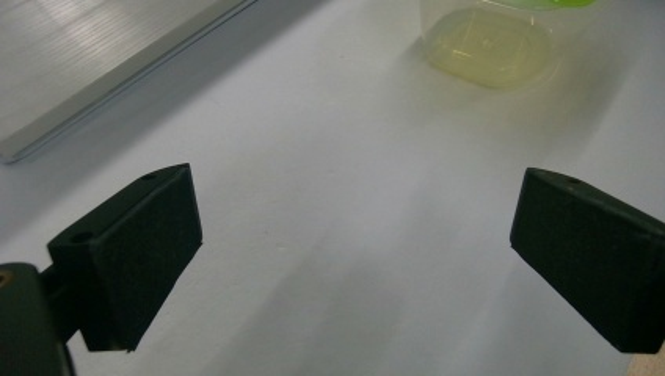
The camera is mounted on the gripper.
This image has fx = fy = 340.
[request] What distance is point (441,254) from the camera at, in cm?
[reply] 14 centimeters from the camera.
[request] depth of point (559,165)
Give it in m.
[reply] 0.16 meters from the camera.
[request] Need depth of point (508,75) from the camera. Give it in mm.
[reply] Depth: 188 millimeters.
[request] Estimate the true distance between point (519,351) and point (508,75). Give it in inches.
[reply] Around 6 inches.
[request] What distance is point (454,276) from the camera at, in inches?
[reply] 5 inches, roughly.
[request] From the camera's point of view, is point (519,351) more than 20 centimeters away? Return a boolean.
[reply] False
